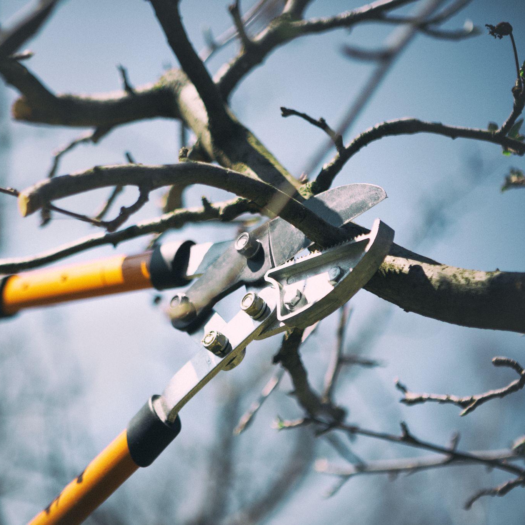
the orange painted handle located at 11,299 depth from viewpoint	53.4 cm
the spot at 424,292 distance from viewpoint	33.9 cm
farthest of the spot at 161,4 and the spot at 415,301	the spot at 161,4
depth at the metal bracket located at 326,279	36.3 cm
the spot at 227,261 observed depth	43.4 cm
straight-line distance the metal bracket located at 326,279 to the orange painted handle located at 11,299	26.9 cm
